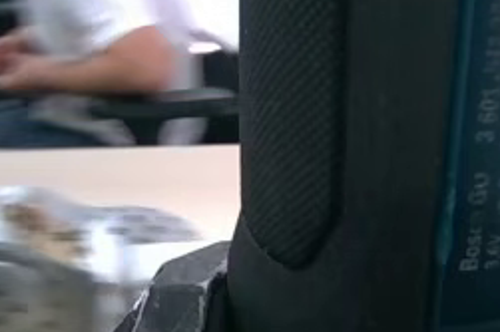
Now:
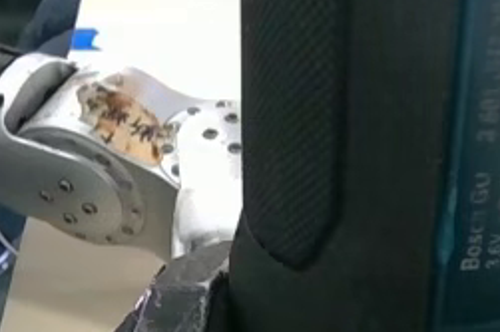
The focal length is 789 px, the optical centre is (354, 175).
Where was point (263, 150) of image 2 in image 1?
on the gripper
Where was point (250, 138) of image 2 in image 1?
on the gripper
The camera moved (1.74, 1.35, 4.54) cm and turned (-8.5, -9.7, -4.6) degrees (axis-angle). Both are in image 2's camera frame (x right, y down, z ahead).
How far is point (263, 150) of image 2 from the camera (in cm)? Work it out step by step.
In image 1: it moves with the camera, so can't triangulate
Estimated depth ≈ 6.7 cm
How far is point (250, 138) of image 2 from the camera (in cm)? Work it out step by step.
In image 1: it moves with the camera, so can't triangulate
Estimated depth ≈ 6.9 cm
